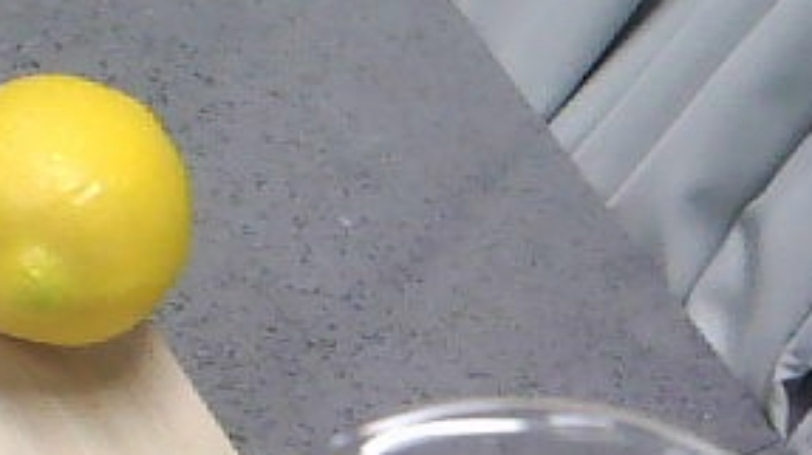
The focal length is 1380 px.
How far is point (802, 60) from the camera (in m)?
0.631
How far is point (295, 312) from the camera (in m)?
0.493
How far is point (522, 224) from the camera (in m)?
0.636
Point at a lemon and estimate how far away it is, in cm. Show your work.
Pixel: (58, 210)
Edge pixels: (58, 77), (58, 343)
Size in pixels = 343 - 77 = 266 px
Physical size ≈ 6.8 cm
Depth = focal length * physical size / size in pixels = 1380 * 6.8 / 266 = 35.3 cm
